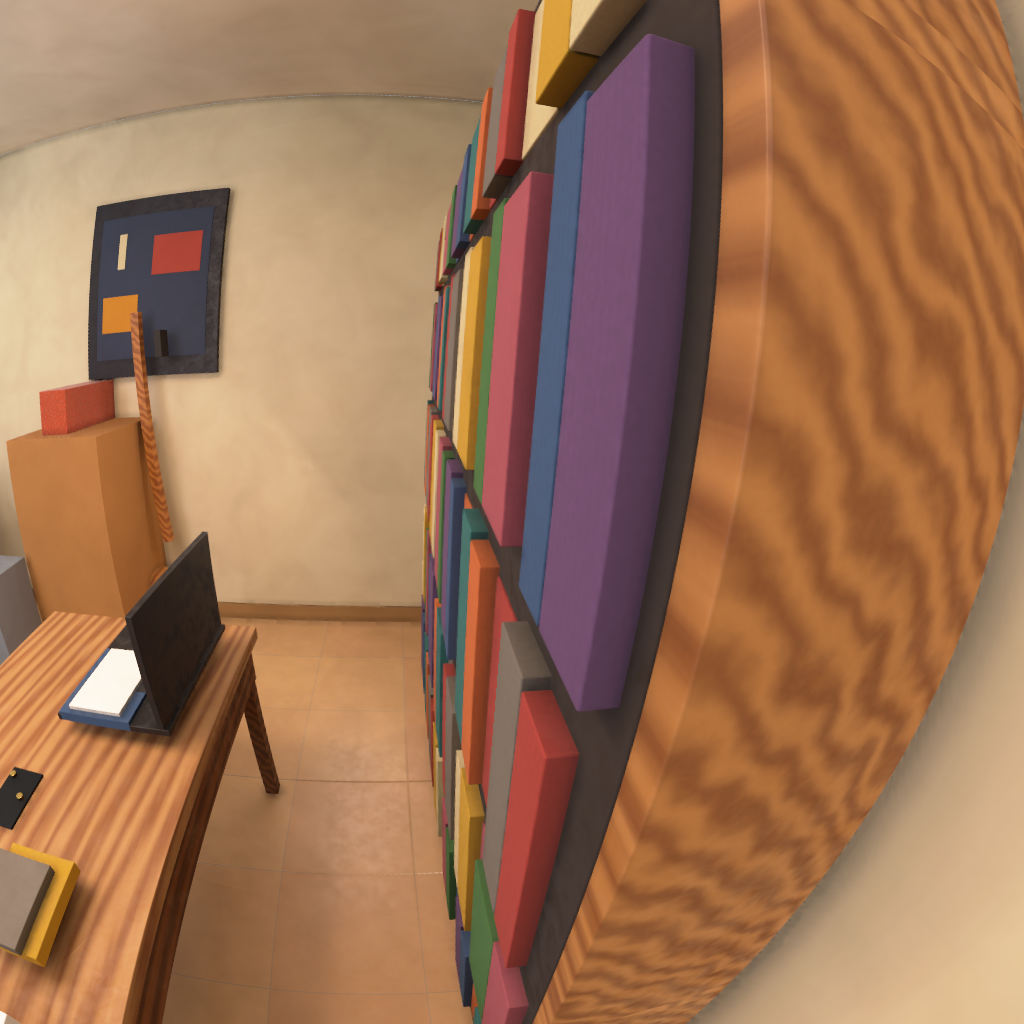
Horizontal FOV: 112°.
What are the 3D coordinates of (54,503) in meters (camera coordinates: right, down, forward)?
(-2.220, -0.041, 1.857)

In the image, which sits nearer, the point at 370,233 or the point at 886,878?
the point at 886,878

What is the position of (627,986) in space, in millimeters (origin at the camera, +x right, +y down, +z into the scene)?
(100, 411, 313)

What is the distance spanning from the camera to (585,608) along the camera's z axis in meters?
0.24

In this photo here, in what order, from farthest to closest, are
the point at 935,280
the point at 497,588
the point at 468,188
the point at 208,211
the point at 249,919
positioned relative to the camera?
the point at 208,211 > the point at 249,919 > the point at 468,188 > the point at 497,588 > the point at 935,280

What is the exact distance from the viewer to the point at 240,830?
1.46m

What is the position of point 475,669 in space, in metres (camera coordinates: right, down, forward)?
(-0.045, 0.193, 0.622)

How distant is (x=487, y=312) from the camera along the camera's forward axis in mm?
558

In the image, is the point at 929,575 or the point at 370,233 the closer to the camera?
the point at 929,575

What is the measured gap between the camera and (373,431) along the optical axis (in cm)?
267.7

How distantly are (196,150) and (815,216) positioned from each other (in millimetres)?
3154

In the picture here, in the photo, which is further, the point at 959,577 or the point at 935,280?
the point at 959,577

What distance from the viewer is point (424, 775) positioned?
6.197 feet

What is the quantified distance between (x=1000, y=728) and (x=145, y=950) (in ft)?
3.78

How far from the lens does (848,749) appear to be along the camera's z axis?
242mm

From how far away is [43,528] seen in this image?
1.87 meters

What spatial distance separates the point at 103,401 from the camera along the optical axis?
218.3cm

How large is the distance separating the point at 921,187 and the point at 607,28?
0.21 metres

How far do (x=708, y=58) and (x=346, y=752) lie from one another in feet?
7.53

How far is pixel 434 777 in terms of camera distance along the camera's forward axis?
1572 mm

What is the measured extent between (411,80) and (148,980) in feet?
10.78

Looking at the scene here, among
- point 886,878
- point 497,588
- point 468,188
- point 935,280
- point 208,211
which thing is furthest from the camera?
point 208,211

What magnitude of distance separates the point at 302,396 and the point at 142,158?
1759 millimetres
